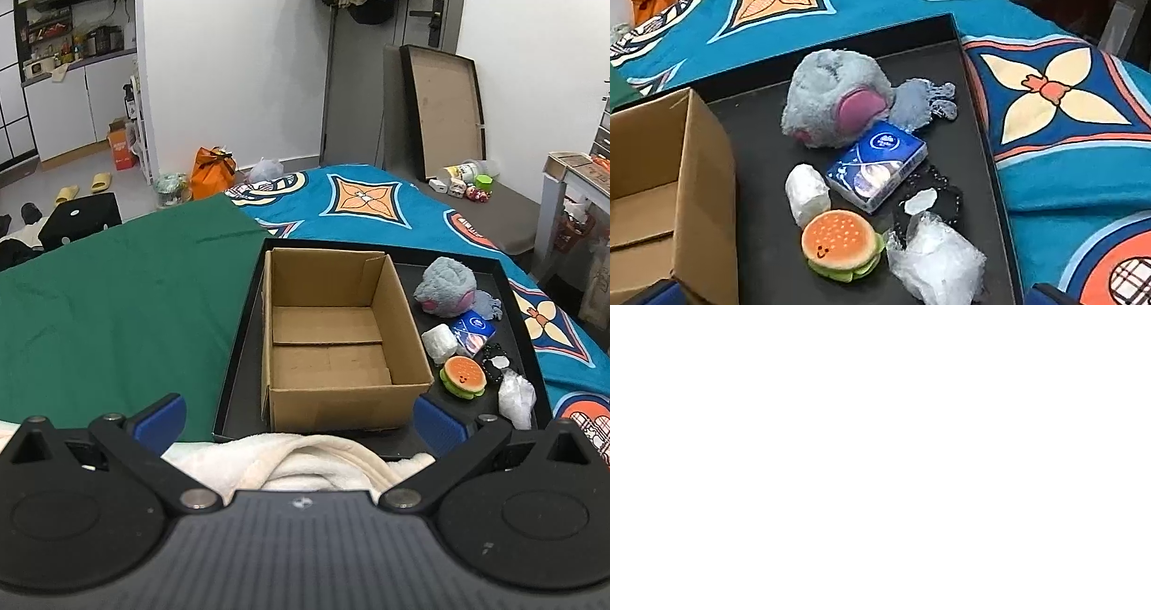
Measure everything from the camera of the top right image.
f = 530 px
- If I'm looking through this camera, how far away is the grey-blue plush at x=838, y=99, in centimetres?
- 40.6cm.
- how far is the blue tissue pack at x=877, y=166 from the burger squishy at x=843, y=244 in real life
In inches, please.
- 2.9in.
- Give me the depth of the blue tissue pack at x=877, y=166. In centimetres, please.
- 39.7cm.
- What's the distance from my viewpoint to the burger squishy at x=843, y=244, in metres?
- 0.351m.
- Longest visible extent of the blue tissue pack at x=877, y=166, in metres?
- 0.072m.
